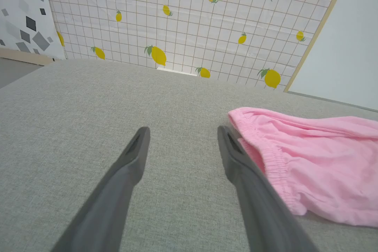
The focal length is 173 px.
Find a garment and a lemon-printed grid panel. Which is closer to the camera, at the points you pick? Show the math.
Garment: pixel (331, 168), depth ~ 19.9 cm
Lemon-printed grid panel: pixel (181, 35), depth ~ 74.6 cm
Compare the depths: 19.9 < 74.6
Closer to the camera: garment
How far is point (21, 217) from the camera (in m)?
0.143
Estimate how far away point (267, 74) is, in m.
0.769
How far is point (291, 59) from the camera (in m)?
0.714
